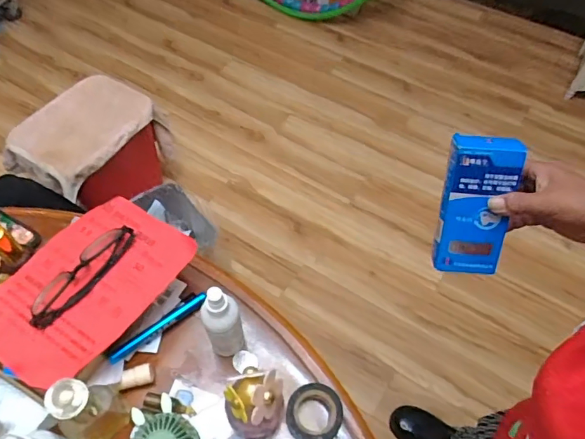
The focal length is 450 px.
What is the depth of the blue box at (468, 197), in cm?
47.9
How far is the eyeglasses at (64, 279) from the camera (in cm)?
48.6
